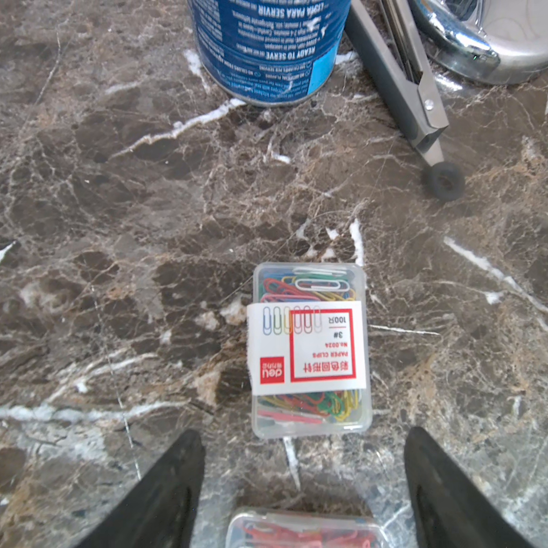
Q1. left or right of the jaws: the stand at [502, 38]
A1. Right

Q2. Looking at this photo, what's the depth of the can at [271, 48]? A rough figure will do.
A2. About 14 cm

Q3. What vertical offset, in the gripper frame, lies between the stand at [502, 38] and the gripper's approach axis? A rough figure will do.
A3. Up 12 cm

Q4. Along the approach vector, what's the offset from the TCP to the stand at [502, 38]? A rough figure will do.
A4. About 17 cm

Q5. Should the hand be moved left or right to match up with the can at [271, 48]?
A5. Left

